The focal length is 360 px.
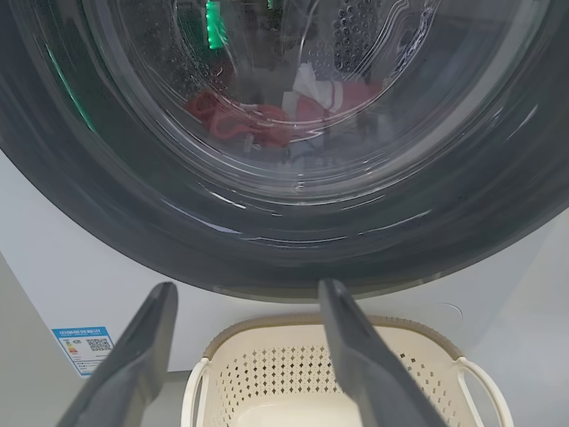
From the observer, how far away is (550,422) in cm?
44.9

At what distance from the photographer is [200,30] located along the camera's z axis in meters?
0.306

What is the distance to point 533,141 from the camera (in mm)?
270

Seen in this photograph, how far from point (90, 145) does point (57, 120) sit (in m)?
0.025

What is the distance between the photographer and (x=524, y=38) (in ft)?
0.840

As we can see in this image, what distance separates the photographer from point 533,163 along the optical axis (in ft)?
0.904

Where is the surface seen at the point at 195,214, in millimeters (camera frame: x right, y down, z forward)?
(-68, 2, 274)

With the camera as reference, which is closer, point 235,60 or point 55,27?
point 55,27

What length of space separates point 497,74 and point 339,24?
131 millimetres

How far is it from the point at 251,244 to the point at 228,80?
0.158m

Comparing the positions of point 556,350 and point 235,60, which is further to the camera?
point 556,350

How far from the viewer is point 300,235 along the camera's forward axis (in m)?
0.297

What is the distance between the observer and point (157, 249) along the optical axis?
27.9 cm

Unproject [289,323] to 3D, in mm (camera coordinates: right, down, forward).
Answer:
(5, 117, 387)

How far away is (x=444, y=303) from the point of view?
0.425 meters

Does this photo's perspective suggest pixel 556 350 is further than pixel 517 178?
Yes

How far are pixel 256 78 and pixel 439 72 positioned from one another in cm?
15.3

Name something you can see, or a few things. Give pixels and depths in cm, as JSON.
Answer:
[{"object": "door", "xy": [13, 152], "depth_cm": 21.0}, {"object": "clothes", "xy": [271, 124], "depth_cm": 35.6}]
